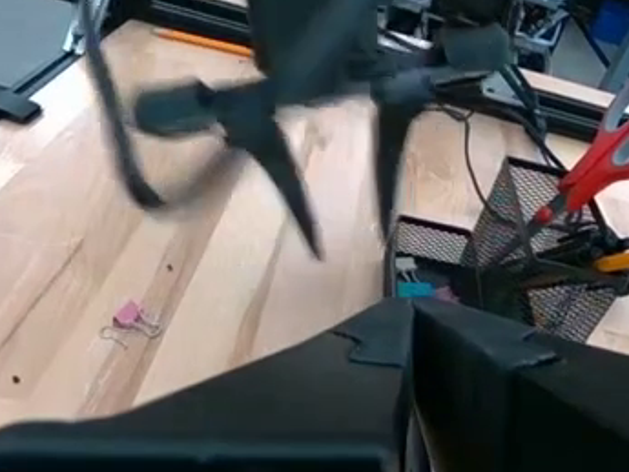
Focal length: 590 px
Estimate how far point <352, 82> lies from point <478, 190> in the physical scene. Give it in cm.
25.8 centimeters
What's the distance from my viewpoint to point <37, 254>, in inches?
13.9 inches
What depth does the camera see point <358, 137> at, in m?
0.537 meters
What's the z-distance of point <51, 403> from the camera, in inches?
11.2 inches
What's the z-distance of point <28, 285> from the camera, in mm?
335 millimeters
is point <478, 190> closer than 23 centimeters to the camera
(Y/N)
N
